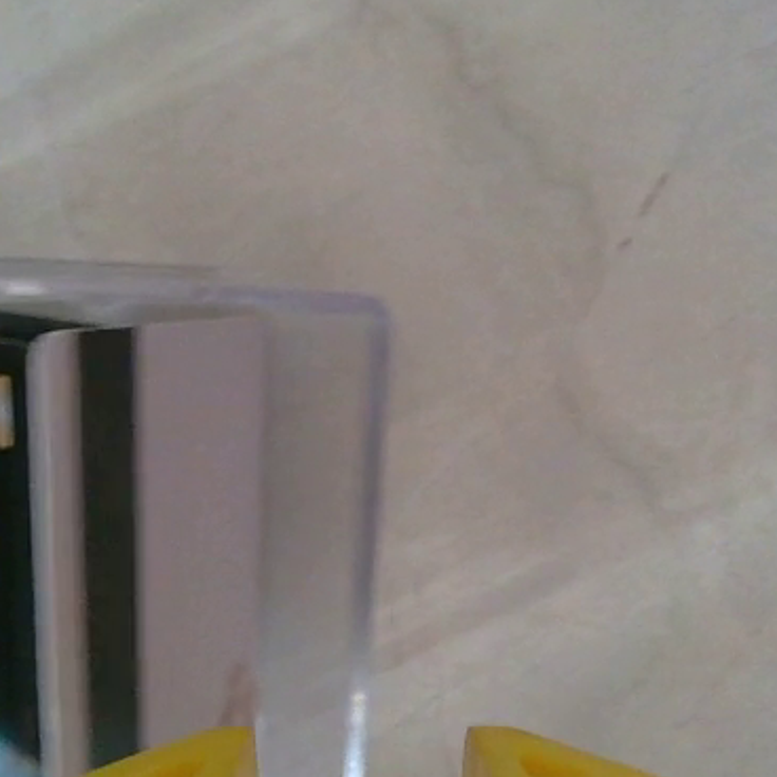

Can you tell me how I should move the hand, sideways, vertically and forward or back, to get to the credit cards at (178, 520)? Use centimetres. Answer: left: 2.6, up: 1.0, forward: 3.8
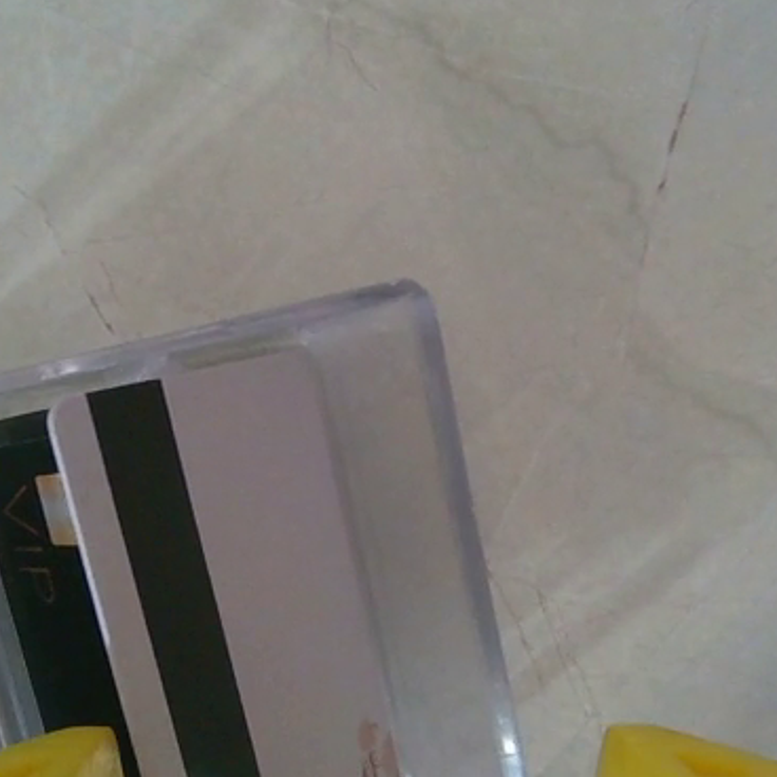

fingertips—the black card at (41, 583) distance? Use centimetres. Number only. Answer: 5.3
